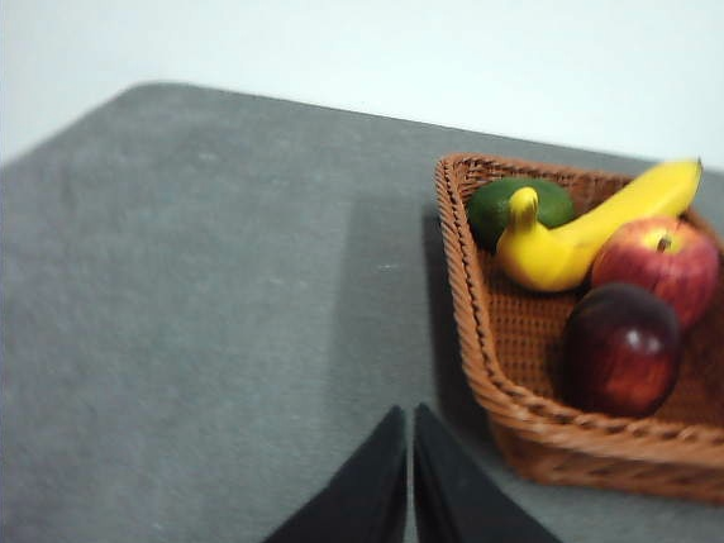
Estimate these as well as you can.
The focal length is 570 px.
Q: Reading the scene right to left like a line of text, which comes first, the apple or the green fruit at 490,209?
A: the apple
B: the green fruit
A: A
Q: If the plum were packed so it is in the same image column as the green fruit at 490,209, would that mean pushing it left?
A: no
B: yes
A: B
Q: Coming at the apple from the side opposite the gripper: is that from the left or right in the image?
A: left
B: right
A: B
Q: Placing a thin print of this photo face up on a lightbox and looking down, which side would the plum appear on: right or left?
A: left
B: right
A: B
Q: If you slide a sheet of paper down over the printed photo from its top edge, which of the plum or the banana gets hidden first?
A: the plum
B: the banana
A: B
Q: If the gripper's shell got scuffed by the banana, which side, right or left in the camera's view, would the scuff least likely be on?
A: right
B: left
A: B
